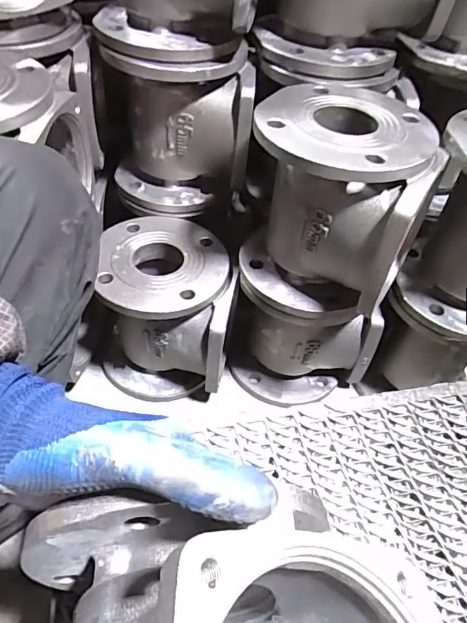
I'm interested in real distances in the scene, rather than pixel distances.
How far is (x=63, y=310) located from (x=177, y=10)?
37.5 cm

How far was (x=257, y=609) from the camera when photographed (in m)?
0.30

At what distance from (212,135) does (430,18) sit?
0.27 metres

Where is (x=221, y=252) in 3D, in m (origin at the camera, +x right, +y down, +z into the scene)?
(-0.016, -0.078, 0.633)

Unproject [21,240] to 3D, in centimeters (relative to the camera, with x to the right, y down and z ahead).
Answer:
(-13.5, -4.6, 30.4)

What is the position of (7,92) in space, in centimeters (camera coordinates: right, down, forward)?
(-21.2, -20.5, 44.8)

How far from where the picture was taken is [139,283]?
1.885 feet

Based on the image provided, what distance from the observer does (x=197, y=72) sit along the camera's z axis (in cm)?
53.0

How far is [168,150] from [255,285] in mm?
220

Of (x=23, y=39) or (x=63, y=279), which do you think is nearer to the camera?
(x=63, y=279)

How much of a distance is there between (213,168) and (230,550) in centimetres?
54.1

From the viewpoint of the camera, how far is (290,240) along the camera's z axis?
52.3cm

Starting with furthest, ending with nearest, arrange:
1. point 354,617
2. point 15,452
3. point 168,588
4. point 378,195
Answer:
point 378,195 → point 354,617 → point 15,452 → point 168,588

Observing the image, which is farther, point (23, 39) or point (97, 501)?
point (23, 39)

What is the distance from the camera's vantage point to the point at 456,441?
1.523 feet

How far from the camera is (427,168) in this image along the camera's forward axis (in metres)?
0.43

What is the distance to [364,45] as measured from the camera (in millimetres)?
553

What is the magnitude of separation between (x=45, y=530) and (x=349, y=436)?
0.30 metres

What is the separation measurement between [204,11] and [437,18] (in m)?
0.25

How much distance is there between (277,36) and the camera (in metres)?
0.54

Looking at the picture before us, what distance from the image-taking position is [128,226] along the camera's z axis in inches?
25.27

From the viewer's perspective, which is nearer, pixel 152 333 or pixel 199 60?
pixel 199 60

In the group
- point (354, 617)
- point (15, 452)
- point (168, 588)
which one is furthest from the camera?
point (354, 617)
